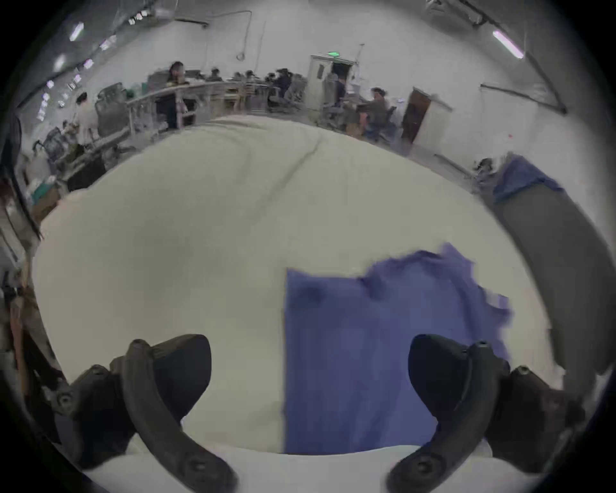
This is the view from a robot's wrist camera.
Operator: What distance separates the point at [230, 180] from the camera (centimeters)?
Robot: approximately 41.0 cm
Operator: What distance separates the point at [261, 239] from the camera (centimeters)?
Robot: approximately 30.6 cm
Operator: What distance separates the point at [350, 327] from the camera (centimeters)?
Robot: approximately 22.5 cm
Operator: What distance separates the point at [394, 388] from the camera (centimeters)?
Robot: approximately 16.8 cm
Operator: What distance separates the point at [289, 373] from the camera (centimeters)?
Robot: approximately 17.6 cm
